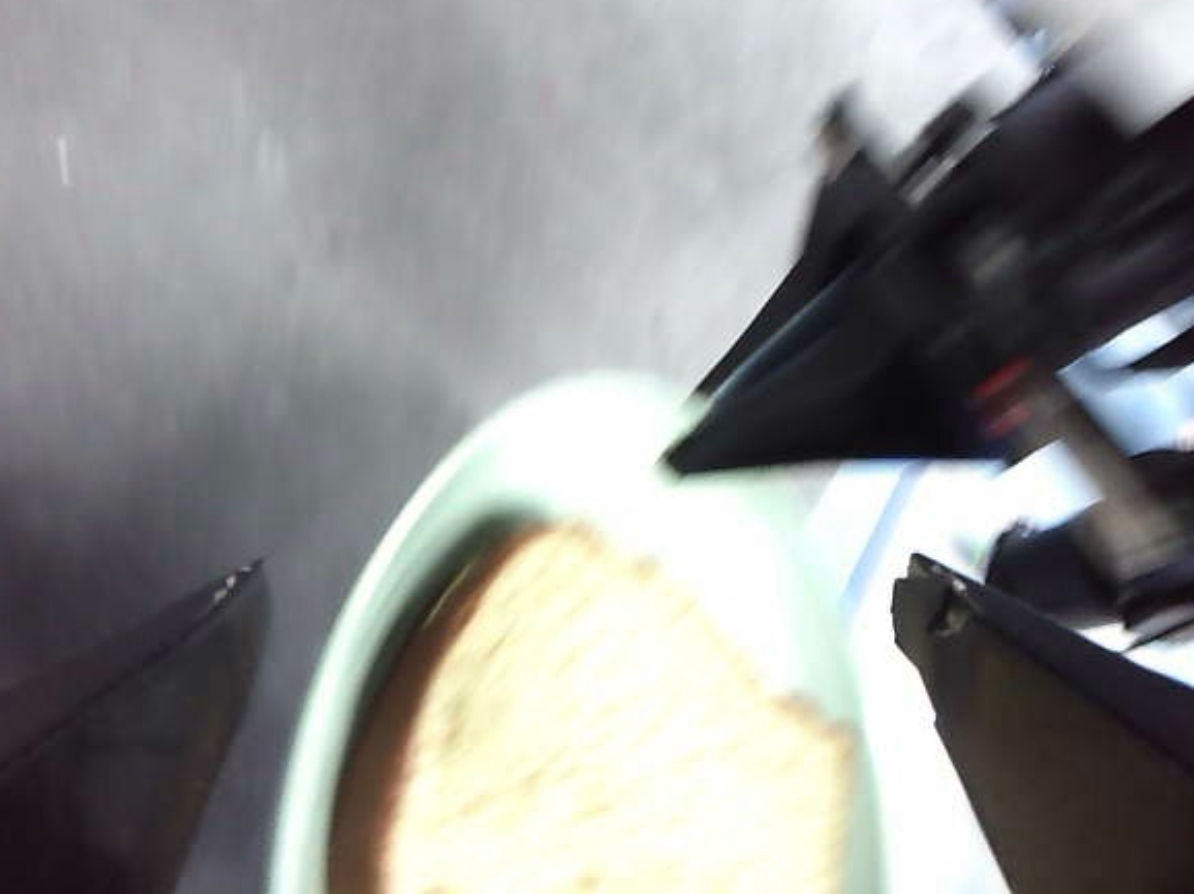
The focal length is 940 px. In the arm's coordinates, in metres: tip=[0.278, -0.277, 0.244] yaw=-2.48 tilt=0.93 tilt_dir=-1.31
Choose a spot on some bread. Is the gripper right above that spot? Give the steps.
Bread: pixel (569, 733)
Going straight down, the gripper lands at: (502, 635)
Gap right in the picture ~ 0.013 m
Gap up in the picture ~ -0.015 m
Picture right, in the arm's axes = (cos(yaw), sin(yaw)) = (cos(-2.48), sin(-2.48)) = (-0.789, -0.614)
Picture up, in the arm's axes = (-sin(yaw), cos(yaw)) = (0.614, -0.789)
Move = gap right * picture right + gap up * picture up = 0.013 * (-0.789, -0.614) + (-0.015) * (0.614, -0.789) = (-0.019, 0.004) m
Goal = tip + move = (0.278, -0.277) + (-0.019, 0.004) = (0.259, -0.273) m
Distance to move = sqrt((-0.019)**2 + 0.004**2) = 0.019 m
Lined up (within 0.02 m)? 0.019 < 0.02, so yes
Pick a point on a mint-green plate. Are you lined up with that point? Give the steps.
Mint-green plate: pixel (759, 564)
Going straight down, the gripper lands at: (502, 635)
Gap right in the picture ~ 0.095 m
Gap up in the picture ~ 0.039 m
Picture right, in the arm's axes = (cos(yaw), sin(yaw)) = (cos(-2.48), sin(-2.48)) = (-0.789, -0.614)
Picture up, in the arm's axes = (-sin(yaw), cos(yaw)) = (0.614, -0.789)
Move = gap right * picture right + gap up * picture up = 0.095 * (-0.789, -0.614) + 0.039 * (0.614, -0.789) = (-0.051, -0.089) m
Goal = tip + move = (0.278, -0.277) + (-0.051, -0.089) = (0.227, -0.366) m
Distance to move = sqrt((-0.051)**2 + (-0.089)**2) = 0.103 m
Lined up (within 0.02 m)? 0.103 >= 0.02, so no
